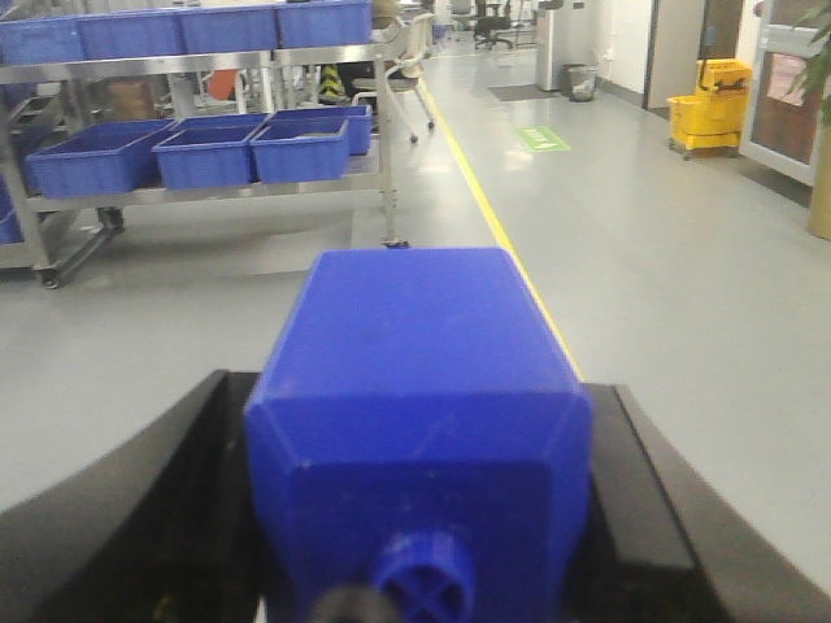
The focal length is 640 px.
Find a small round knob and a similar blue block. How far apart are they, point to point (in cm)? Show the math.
Small round knob: pixel (422, 576), depth ≈ 7.5 cm
Similar blue block: pixel (416, 326), depth ≈ 9.5 cm
Gap in the image plane ≈ 2.8 cm
Depth gap = 9.5 − 7.5 = 2.0 cm
Straight-line distance = √(gap in the image plane² + depth gap²) = √(2.8² + 2.0²) = 3.4 cm
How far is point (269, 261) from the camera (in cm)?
277.8
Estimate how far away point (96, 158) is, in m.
2.383
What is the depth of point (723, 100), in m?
3.670
